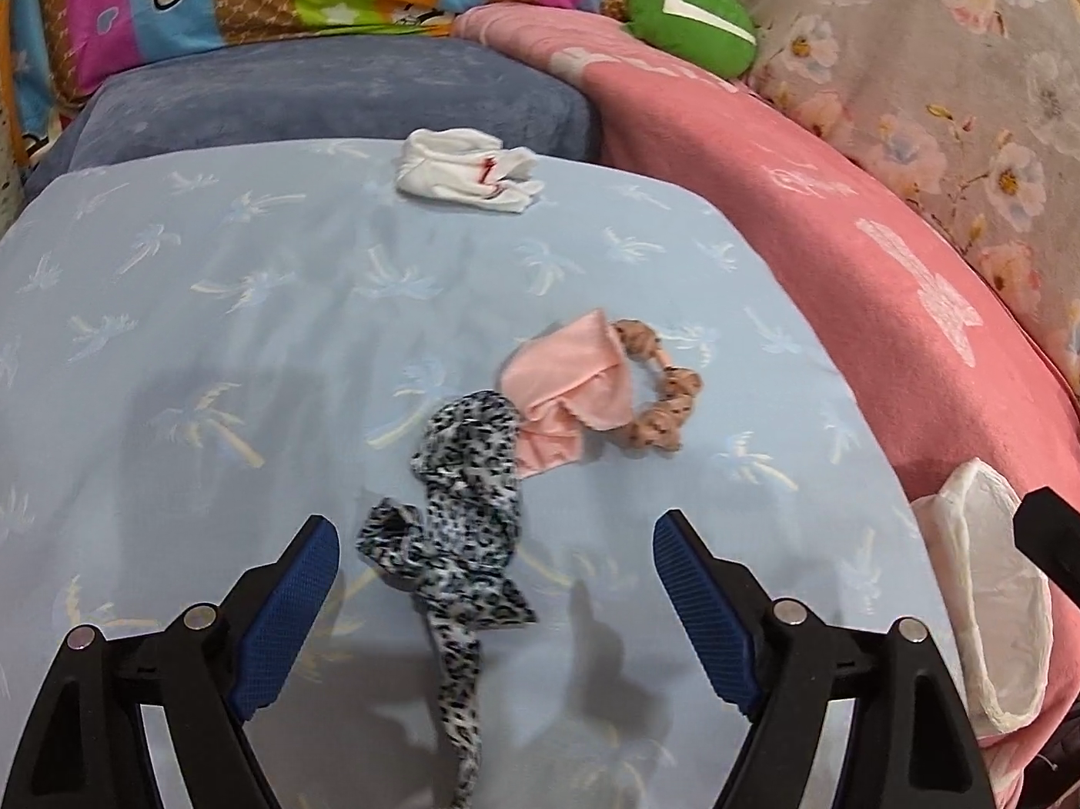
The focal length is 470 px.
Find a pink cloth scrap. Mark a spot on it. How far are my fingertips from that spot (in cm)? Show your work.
Where the fingertips would meet: pixel (496, 514), depth ≈ 13.1 cm
Pink cloth scrap: pixel (560, 392), depth ≈ 18.8 cm
Forward = object depth - fingertip depth = 18.8 - 13.1 = 5.7 cm
Right of the fingertips ≈ 2.6 cm
Down from the fingertips ≈ -3.4 cm
Distance = √(forward² + right² + down²) = √(5.7² + 2.6² + (-3.4)²) = 7.1 cm
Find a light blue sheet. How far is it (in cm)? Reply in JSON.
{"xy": [179, 365], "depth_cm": 18.1}
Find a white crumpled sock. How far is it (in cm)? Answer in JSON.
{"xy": [464, 171], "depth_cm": 29.6}
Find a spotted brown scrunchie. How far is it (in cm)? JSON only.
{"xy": [664, 407], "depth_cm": 20.8}
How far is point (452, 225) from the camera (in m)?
0.28
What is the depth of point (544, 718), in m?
0.13
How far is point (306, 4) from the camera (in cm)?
54.8
